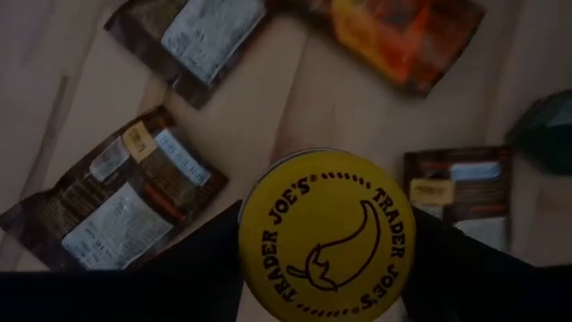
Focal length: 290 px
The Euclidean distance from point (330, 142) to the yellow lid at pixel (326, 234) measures 12.4 centimeters.
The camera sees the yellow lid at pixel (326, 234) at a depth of 7.8 centimeters.
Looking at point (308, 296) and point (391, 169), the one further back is point (391, 169).
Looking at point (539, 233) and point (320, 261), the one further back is point (539, 233).
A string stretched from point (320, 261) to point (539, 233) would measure 21.0 centimeters.
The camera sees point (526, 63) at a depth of 20.3 centimeters.
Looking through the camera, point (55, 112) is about 18.7 centimeters away.
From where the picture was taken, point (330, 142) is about 19.6 centimeters away.
